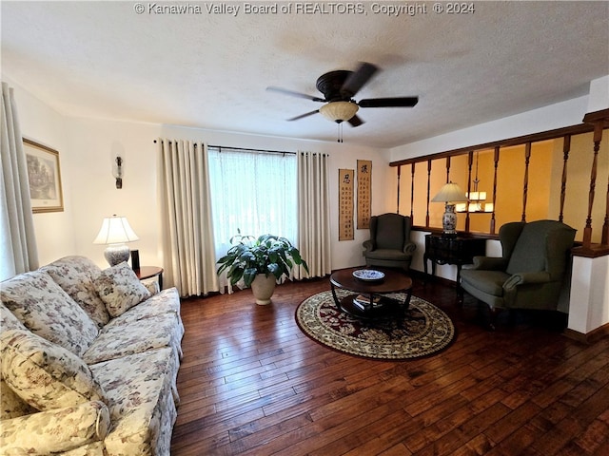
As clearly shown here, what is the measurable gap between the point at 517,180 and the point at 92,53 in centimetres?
684

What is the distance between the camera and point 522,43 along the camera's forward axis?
1.72 meters

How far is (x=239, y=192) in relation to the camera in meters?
3.95

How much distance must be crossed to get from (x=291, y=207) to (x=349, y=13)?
3.06m

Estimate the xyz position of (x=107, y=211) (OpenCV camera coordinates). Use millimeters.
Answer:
(-2512, -212, 3273)

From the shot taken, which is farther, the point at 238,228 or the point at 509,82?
the point at 238,228

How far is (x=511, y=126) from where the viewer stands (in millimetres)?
3262

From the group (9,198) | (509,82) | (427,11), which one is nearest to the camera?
(427,11)

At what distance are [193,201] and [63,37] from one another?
7.01ft

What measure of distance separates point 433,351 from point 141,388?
2.23 meters

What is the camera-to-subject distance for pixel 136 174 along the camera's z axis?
3377 millimetres

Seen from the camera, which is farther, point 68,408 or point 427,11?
point 427,11

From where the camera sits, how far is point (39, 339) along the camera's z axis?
1110mm

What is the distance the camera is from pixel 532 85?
7.72 feet

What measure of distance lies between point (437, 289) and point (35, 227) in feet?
15.8

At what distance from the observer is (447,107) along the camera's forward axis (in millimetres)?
2912

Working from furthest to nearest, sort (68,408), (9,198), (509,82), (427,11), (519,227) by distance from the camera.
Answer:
(519,227), (509,82), (9,198), (427,11), (68,408)

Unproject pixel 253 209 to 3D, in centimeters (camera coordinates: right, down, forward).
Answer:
(-80, -29, 404)

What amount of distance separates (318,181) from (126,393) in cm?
374

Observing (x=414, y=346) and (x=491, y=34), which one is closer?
(x=491, y=34)

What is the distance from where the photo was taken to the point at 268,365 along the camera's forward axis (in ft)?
7.08

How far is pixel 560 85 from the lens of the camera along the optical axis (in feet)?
7.83

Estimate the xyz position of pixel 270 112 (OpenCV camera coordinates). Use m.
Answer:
(-0.39, -1.35, 2.99)
